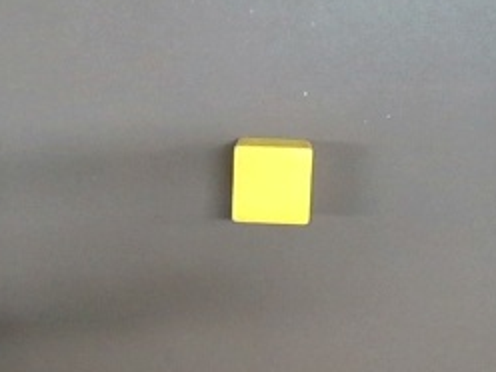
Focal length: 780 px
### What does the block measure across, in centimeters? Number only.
5.0

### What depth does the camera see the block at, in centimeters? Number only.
49.0

